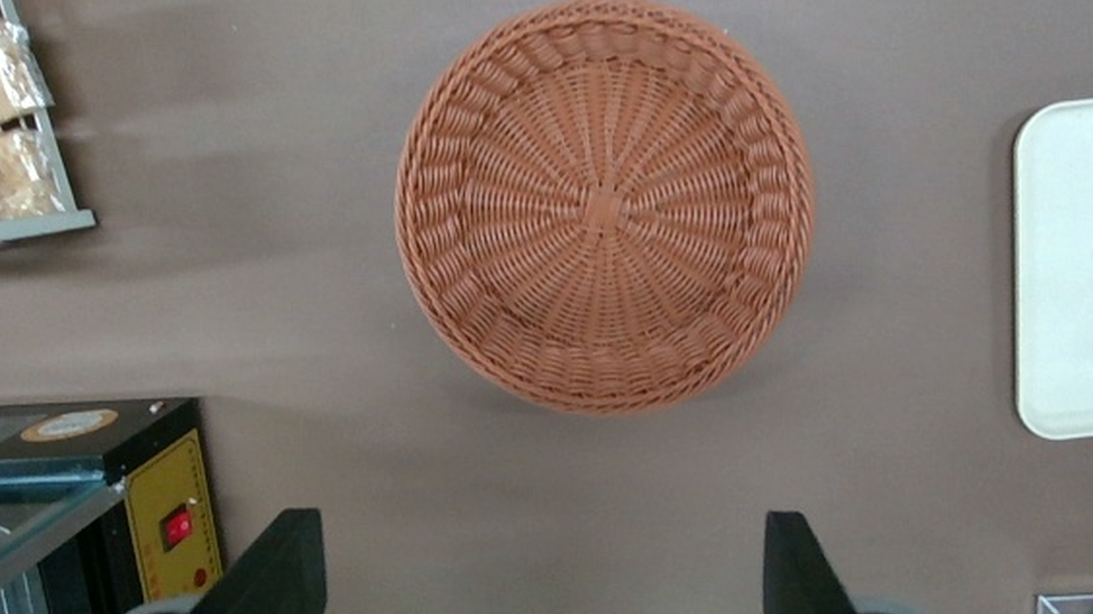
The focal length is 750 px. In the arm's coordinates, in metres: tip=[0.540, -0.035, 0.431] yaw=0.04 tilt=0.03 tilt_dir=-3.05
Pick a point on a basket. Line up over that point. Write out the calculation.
Basket: pixel (603, 204)
Where the gripper would land: (605, 257)
Gap right in the image ≈ -0.001 m
Gap up in the image ≈ 0.041 m
Image right, in the arm's axes = (cos(yaw), sin(yaw)) = (cos(0.04), sin(0.04)) = (0.999, 0.040)
Image up, in the arm's axes = (-sin(yaw), cos(yaw)) = (-0.040, 0.999)
Move = gap right · image right + gap up · image up = -0.001 · (0.999, 0.040) + 0.041 · (-0.040, 0.999) = (-0.003, 0.041) m
New position = tip + move = (0.540, -0.035) + (-0.003, 0.041) = (0.537, 0.006) m
Length of the move = √((-0.003)² + 0.041²) = 0.041 m
Lined up to begin with (within 0.02 m)? 0.041 ≥ 0.02, so no
